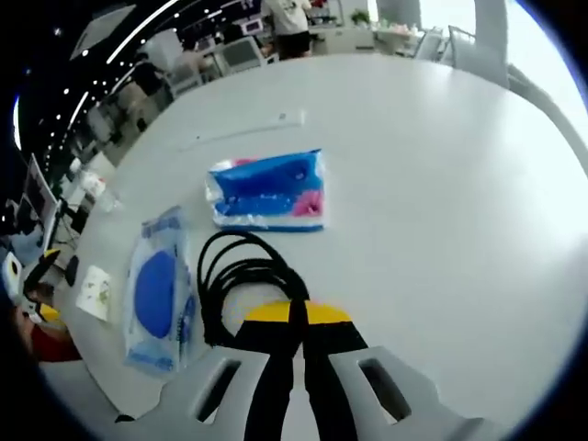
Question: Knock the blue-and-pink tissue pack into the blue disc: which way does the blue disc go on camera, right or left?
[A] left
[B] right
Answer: [A] left

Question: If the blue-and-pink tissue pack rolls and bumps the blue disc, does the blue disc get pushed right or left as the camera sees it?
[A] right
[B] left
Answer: [B] left

